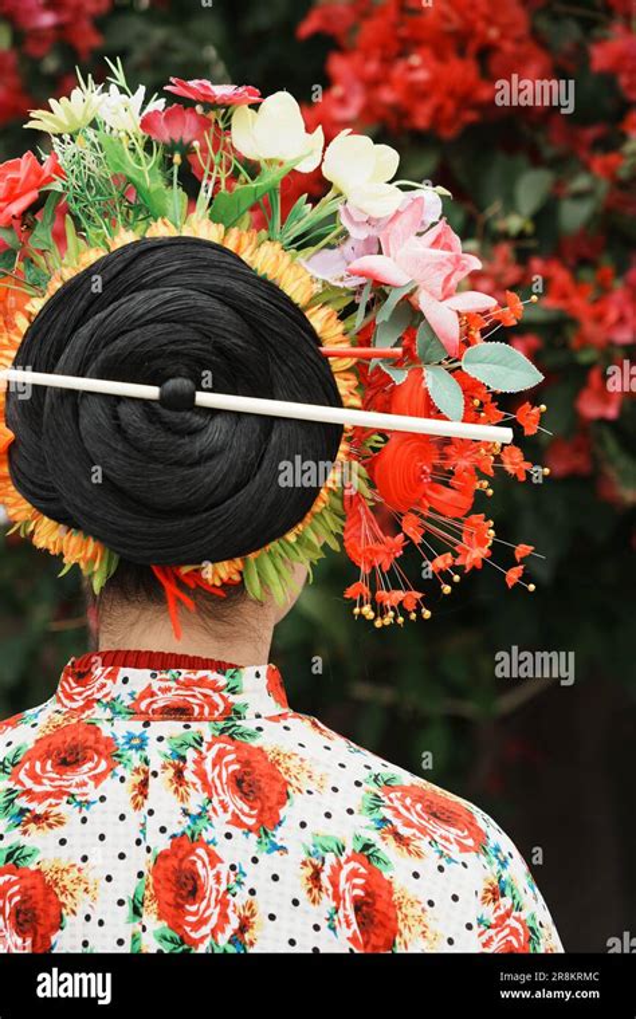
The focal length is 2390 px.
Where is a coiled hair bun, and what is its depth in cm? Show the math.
Pixel: (157, 444)
Opposite edges: (160, 562), (181, 237)
Size in pixels = √((181 - 160)² + (562 - 237)²) = 326 px
True size ≈ 19.7 cm
Depth = focal length · true size / size in pixels = 2390 · 19.7 / 326 = 144.4 cm
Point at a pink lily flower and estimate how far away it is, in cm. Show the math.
Pixel: (427, 271)
Opposite edges: (387, 224), (462, 313)
Size in pixels = √((462 - 387)² + (313 - 224)²) = 116 px
True size ≈ 7.6 cm
Depth = focal length · true size / size in pixels = 2390 · 7.6 / 116 = 156.6 cm
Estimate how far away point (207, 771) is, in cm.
143.8
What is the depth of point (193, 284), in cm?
143.9
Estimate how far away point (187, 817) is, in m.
1.425
